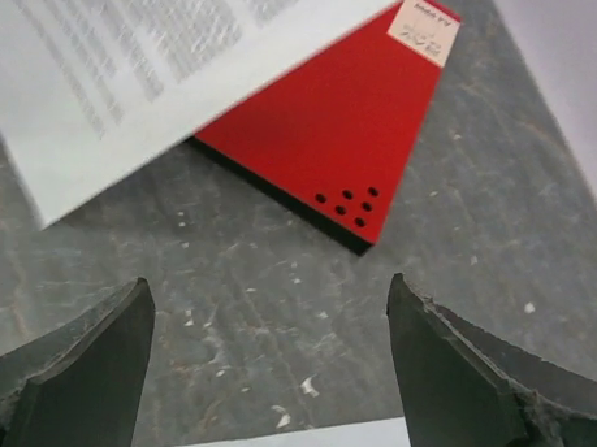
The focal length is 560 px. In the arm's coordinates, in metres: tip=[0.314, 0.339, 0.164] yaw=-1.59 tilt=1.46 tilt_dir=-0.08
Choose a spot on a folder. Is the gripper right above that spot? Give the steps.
Folder: at (340, 134)
Going straight down, the gripper lands at: (127, 417)
Offset right in the picture ≈ 0.117 m
Offset up in the picture ≈ 0.202 m
Picture right, in the arm's axes = (cos(yaw), sin(yaw)) = (cos(-1.59), sin(-1.59)) = (-0.019, -1.000)
Picture up, in the arm's axes = (-sin(yaw), cos(yaw)) = (1.000, -0.019)
Move = offset right × picture right + offset up × picture up = 0.117 × (-0.019, -1.000) + 0.202 × (1.000, -0.019) = (0.200, -0.121) m
New position = tip + move = (0.314, 0.339) + (0.200, -0.121) = (0.514, 0.218) m
Distance to move = √(0.200² + (-0.121)²) = 0.234 m
Lined up (within 0.02 m)? 0.234 ≥ 0.02, so no
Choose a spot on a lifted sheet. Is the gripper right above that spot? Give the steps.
Lifted sheet: at (158, 31)
Going straight down, the gripper lands at: (127, 417)
Offset right in the picture ≈ -0.031 m, ignoring height (the point only appears right of the landing spot because of the viewpoint)
Offset up in the picture ≈ 0.147 m
Picture right, in the arm's axes = (cos(yaw), sin(yaw)) = (cos(-1.59), sin(-1.59)) = (-0.019, -1.000)
Picture up, in the arm's axes = (-sin(yaw), cos(yaw)) = (1.000, -0.019)
Move = offset right × picture right + offset up × picture up = -0.031 × (-0.019, -1.000) + 0.147 × (1.000, -0.019) = (0.148, 0.028) m
New position = tip + move = (0.314, 0.339) + (0.148, 0.028) = (0.462, 0.367) m
Distance to move = √(0.148² + 0.028²) = 0.151 m
Lined up (within 0.02 m)? 0.151 ≥ 0.02, so no
